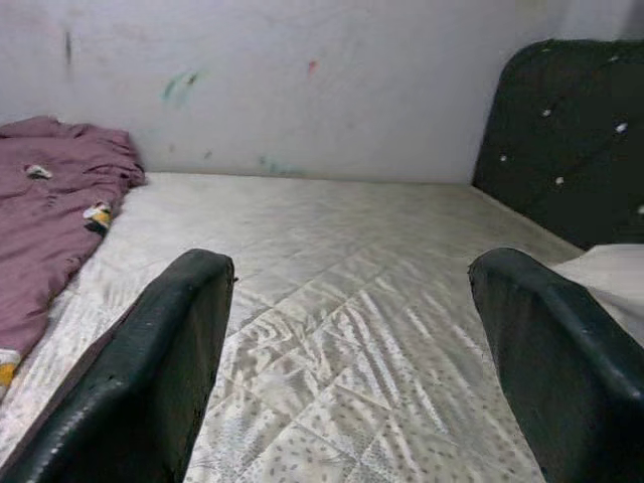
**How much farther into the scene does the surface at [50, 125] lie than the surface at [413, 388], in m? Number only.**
0.601

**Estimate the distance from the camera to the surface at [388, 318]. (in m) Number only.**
0.746

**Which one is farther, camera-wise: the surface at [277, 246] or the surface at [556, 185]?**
surface at [556, 185]

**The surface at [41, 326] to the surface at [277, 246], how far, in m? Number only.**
0.479

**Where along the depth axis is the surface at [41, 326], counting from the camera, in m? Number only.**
0.617

